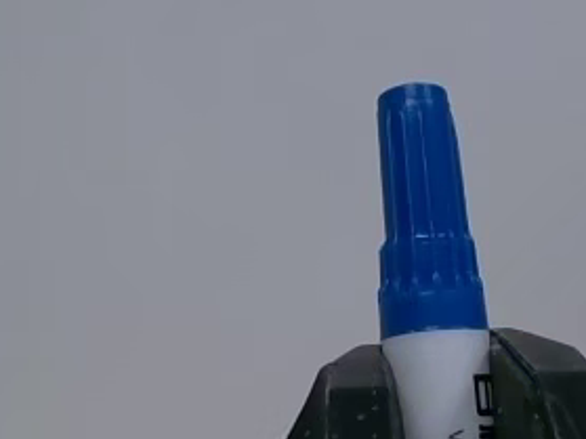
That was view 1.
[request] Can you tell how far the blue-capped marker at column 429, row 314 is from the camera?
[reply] The blue-capped marker at column 429, row 314 sits about 0.092 m away.
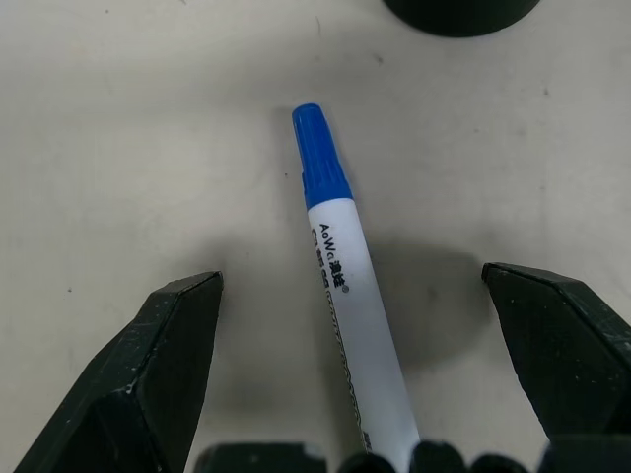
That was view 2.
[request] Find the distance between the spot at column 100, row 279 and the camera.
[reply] Maybe 0.116 m.
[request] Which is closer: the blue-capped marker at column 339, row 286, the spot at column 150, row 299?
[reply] The spot at column 150, row 299 is closer.
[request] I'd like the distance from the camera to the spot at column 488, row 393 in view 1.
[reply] The depth is 0.088 m.
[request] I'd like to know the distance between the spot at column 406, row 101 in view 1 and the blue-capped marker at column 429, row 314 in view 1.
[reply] Roughly 0.027 m.
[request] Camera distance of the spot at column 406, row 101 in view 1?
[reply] Looks like 0.102 m.
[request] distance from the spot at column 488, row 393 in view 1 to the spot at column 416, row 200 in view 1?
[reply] I'd say 0.024 m.
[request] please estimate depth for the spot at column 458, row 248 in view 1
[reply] About 0.096 m from the camera.
